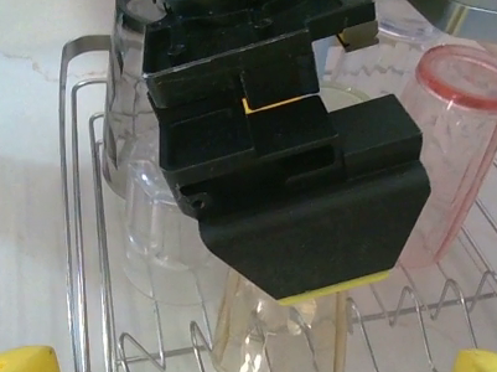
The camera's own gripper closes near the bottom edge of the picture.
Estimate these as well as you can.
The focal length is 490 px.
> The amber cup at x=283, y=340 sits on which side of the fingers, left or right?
right
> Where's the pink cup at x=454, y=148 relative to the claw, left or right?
right
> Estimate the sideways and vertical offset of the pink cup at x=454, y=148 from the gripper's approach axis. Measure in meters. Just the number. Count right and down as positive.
0.120, 0.032
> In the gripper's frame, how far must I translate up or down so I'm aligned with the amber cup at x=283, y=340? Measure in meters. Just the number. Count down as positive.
0.102
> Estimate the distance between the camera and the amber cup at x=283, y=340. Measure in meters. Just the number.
0.245
